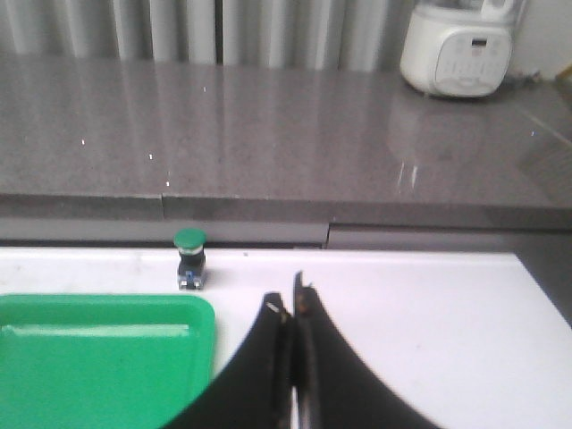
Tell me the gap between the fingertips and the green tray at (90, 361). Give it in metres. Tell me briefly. Approximately 0.421 m.
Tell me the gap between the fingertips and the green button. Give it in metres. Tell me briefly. Approximately 0.427 m.
